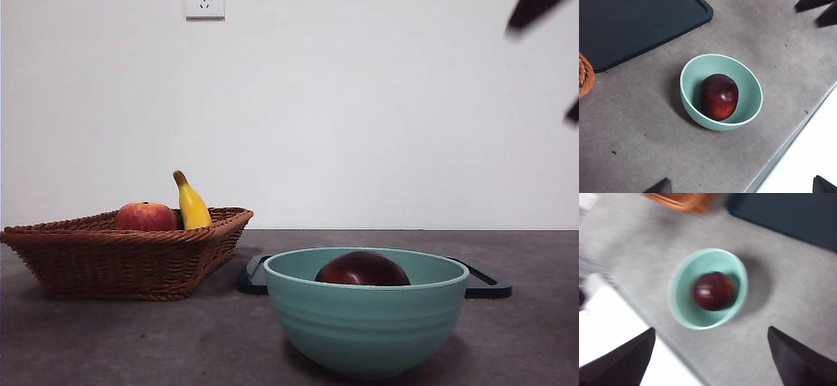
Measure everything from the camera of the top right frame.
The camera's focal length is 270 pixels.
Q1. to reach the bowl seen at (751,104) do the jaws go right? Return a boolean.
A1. true

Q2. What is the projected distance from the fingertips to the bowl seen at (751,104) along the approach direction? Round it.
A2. approx. 29 centimetres

